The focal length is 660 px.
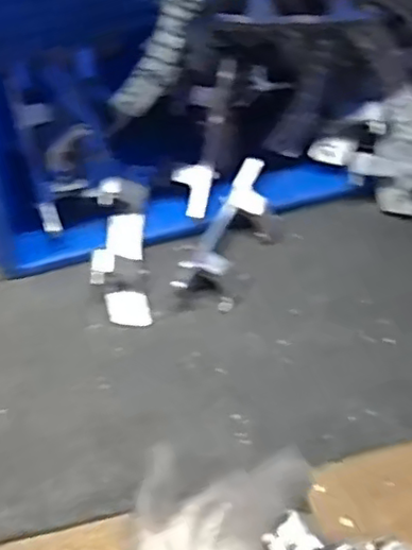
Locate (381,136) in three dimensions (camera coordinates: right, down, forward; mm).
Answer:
(158, -127, 613)

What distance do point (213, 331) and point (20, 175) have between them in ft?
0.72

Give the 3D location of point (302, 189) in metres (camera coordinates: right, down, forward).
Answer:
(0.088, -0.081, 0.628)

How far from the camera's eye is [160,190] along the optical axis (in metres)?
0.61

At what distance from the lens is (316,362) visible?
57.7 centimetres

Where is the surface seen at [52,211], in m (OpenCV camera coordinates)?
(-0.135, -0.056, 0.573)

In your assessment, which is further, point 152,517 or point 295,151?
point 295,151

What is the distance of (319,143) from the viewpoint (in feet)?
2.08

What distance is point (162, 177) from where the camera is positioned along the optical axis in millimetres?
611

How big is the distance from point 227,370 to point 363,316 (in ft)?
0.42

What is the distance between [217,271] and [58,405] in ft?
0.56

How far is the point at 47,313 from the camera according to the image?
0.59m

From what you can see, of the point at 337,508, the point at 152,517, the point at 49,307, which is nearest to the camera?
the point at 152,517

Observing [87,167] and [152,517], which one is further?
[87,167]

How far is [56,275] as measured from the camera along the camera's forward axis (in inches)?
24.28

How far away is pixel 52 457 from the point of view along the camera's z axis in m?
0.53

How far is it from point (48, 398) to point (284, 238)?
25.4 centimetres

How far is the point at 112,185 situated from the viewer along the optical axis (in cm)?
57.4

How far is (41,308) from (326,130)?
312 millimetres

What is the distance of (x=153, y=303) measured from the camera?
1.959 feet

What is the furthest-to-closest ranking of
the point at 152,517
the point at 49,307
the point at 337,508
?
the point at 49,307
the point at 337,508
the point at 152,517

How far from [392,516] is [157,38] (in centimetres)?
42.1

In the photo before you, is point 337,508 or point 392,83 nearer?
point 337,508
